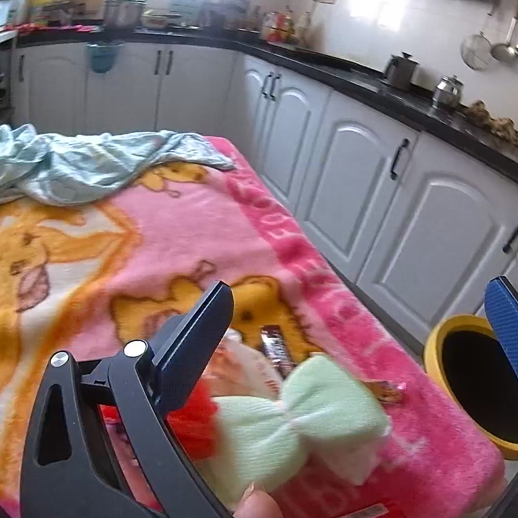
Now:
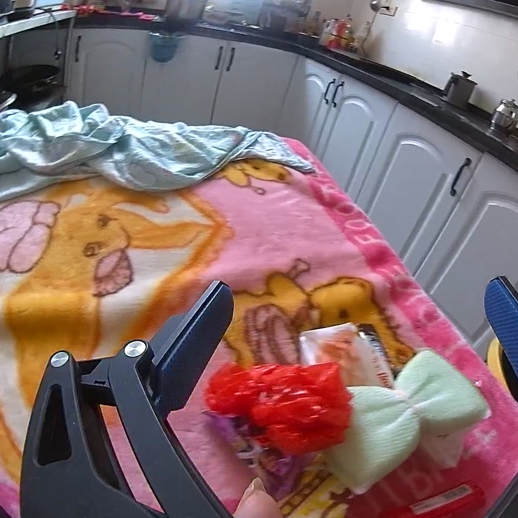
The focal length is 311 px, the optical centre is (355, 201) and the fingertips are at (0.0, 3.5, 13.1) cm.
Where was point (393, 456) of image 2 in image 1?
[267, 475]
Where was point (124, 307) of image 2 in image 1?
[39, 320]
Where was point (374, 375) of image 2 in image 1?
[262, 383]
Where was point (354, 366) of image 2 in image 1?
[237, 374]
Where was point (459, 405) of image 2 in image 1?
[347, 420]
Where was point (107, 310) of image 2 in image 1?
[25, 324]
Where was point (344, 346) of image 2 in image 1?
[222, 352]
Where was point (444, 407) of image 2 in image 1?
[328, 423]
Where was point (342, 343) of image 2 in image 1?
[220, 350]
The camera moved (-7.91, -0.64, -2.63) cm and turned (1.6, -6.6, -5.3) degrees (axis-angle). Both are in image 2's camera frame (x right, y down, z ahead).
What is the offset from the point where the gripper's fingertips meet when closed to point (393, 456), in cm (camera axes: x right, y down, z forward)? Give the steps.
In image 1: (267, 475)
Lens distortion: too large to triangulate
Depth ≈ 15.4 cm
Right of the camera ≈ 2.5 cm
Down from the camera ≈ 17.1 cm
From the fingertips = (right, down, depth) − fingertips = (2.5, 17.1, 15.4) − (0.0, 3.5, 13.1) = (2.5, 13.6, 2.3) cm
If I closed now, would that point be between the fingertips? no
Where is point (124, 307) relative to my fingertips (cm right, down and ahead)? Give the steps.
In image 1: (39, 320)
Lens distortion: too large to triangulate
Depth ≈ 21.9 cm
Right of the camera ≈ -21.7 cm
Down from the camera ≈ 10.0 cm
From the fingertips = (right, down, depth) − fingertips = (-21.7, 10.0, 21.9) − (0.0, 3.5, 13.1) = (-21.7, 6.5, 8.8) cm
If I closed now, would that point be between the fingertips? no
